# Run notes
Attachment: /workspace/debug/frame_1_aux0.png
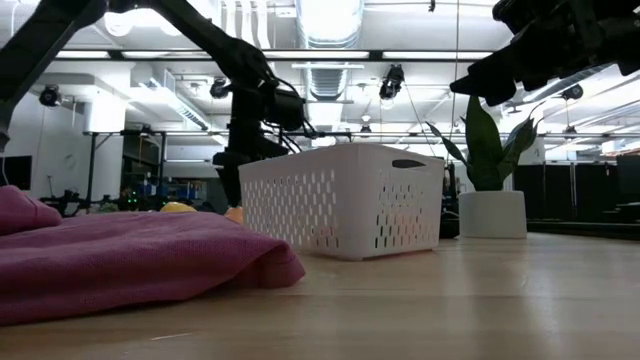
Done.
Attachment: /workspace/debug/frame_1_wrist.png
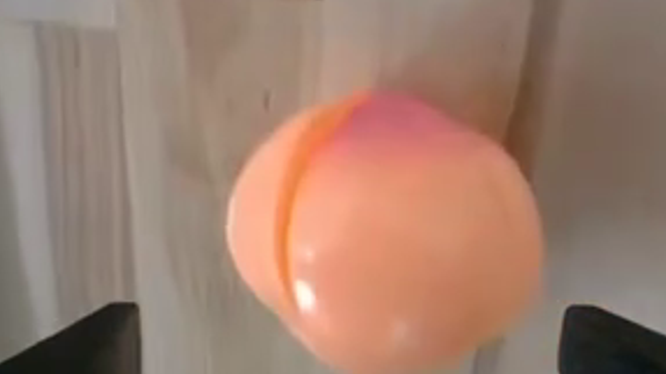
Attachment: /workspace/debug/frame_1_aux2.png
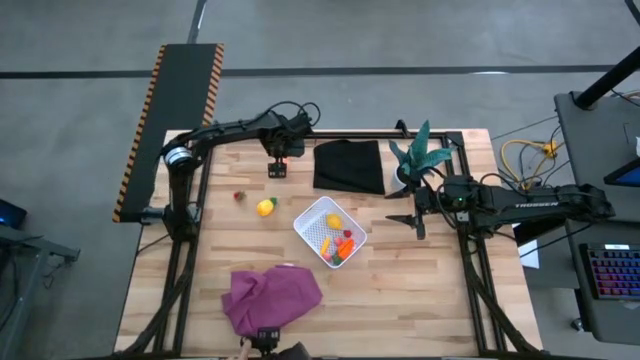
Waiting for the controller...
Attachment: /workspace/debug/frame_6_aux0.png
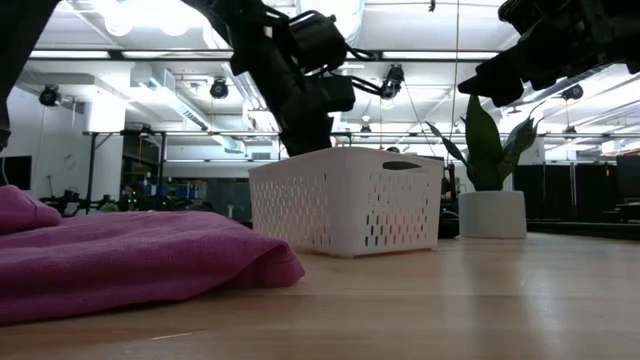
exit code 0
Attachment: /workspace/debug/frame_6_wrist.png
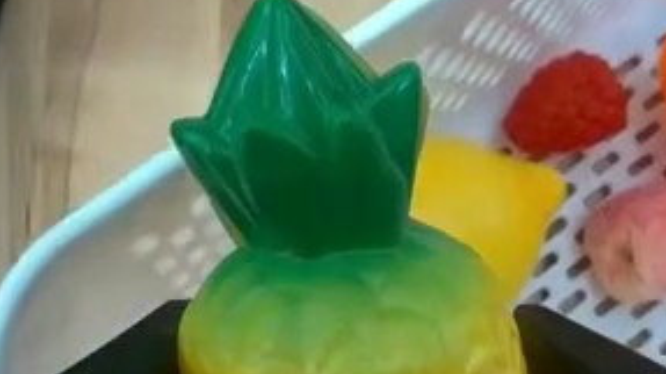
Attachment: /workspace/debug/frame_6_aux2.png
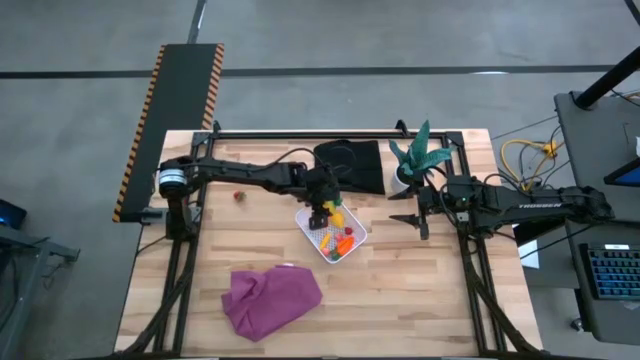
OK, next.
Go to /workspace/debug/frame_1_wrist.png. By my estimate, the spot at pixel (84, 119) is 178 mm from the camera.
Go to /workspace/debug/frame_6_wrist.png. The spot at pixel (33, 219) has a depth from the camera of 197 mm.
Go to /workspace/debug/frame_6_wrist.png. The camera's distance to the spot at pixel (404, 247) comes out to 94 mm.
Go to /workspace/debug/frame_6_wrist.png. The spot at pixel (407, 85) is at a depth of 93 mm.
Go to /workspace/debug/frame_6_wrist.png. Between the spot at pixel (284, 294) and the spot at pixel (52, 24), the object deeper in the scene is the spot at pixel (52, 24).
